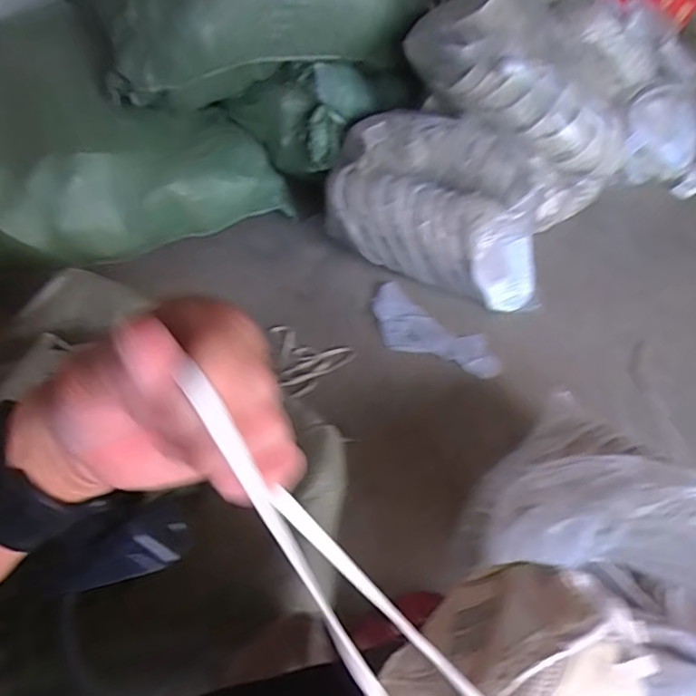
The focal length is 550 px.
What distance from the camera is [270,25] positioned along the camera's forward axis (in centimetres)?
112.5

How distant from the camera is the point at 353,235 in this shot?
4.181 ft

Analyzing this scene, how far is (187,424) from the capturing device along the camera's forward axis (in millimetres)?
186

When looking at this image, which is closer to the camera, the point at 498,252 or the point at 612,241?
the point at 498,252

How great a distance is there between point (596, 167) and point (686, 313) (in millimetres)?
376

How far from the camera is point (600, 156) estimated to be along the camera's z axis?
1.044 meters

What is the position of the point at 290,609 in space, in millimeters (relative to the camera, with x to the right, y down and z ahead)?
(-69, 313, 654)

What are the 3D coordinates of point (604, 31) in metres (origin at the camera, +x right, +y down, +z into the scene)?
(0.580, -0.715, 1.232)

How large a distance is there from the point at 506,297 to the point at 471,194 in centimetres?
23.2

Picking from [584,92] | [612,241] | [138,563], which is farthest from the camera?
[612,241]

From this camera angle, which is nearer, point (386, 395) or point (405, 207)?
point (386, 395)

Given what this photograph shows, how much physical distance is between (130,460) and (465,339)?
0.939 m

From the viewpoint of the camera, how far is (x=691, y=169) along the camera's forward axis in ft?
4.842

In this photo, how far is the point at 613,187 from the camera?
1.476m

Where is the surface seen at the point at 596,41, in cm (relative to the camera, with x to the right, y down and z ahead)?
(55.5, -68.4, 121.7)

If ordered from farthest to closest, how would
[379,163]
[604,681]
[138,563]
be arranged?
[379,163] > [604,681] > [138,563]

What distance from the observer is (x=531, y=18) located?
1046mm

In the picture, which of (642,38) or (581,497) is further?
(642,38)

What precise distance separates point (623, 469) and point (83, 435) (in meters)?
0.656

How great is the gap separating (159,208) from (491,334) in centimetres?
79.6

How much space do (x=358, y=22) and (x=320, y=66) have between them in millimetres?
123

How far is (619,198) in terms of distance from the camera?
1449 mm

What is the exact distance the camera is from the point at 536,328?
3.751 ft
